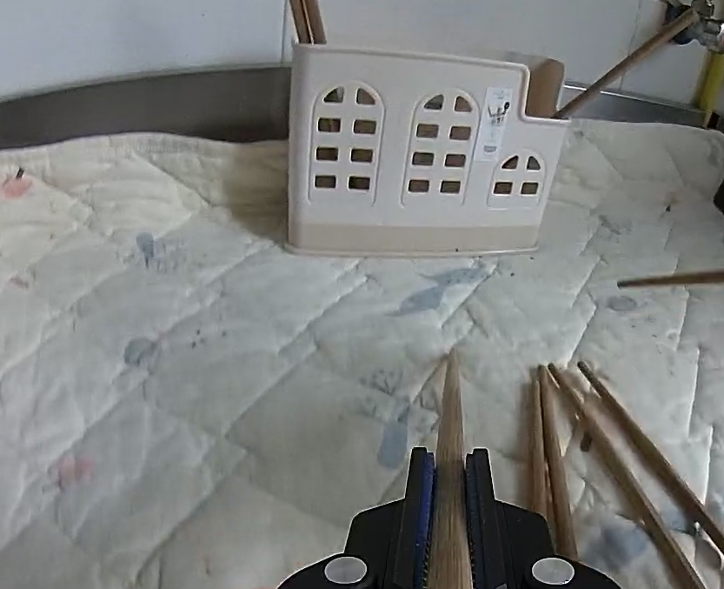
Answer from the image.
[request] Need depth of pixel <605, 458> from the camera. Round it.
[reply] It's roughly 23 centimetres from the lens.
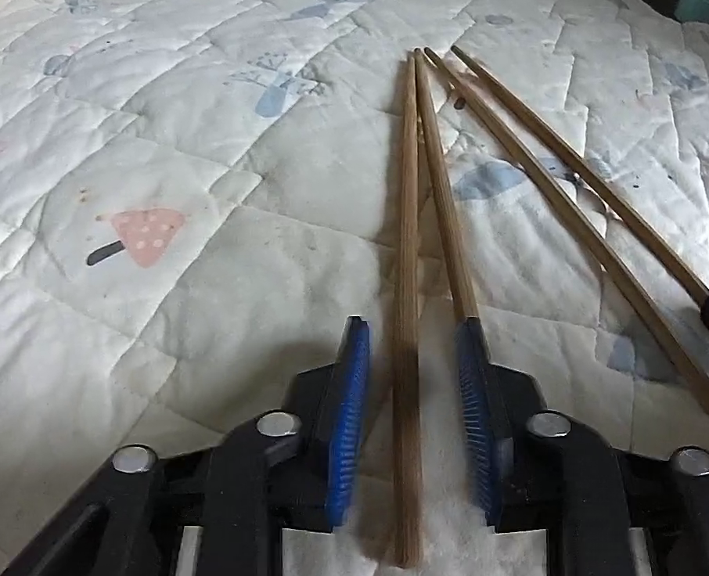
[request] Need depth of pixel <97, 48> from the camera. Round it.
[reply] It's roughly 24 centimetres from the lens.
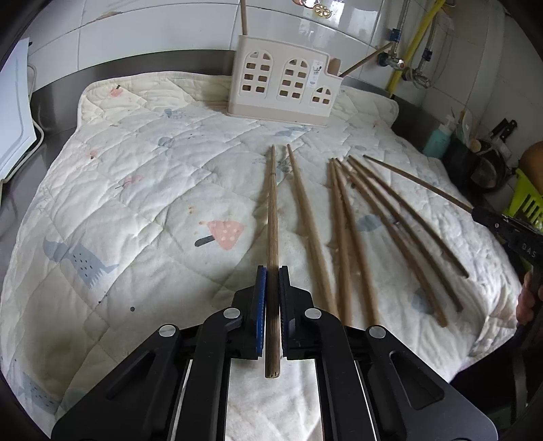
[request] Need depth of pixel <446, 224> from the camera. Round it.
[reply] It's roughly 23 centimetres from the lens.
